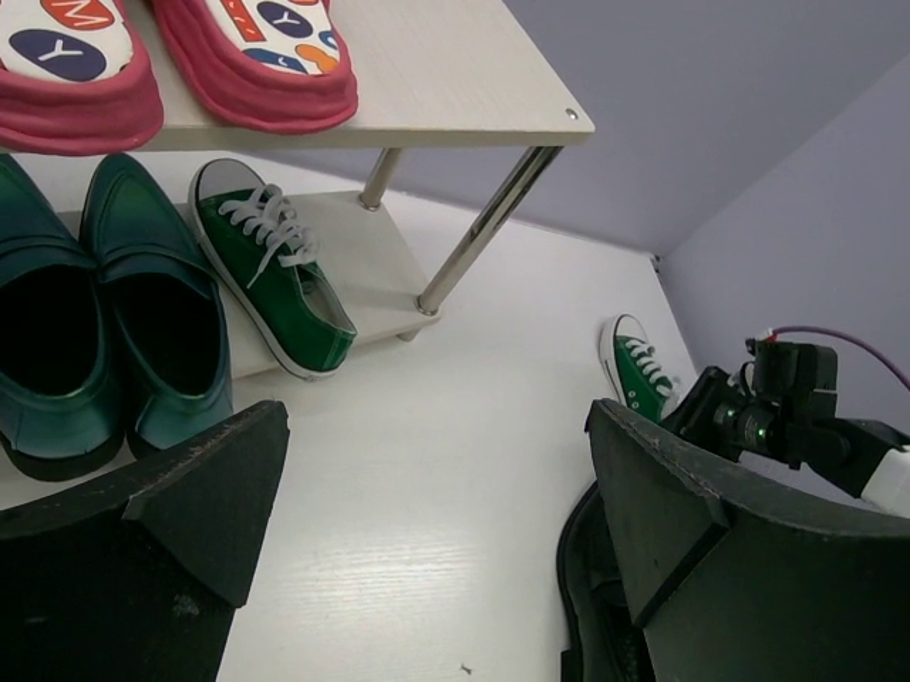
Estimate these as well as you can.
1. Which way should the camera pan to push the green sneaker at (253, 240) further from the centre of the view, right or left?
Right.
2. Which way does the green sneaker travel if it's shoved outward, away from the photo's middle, right or left?
Left.
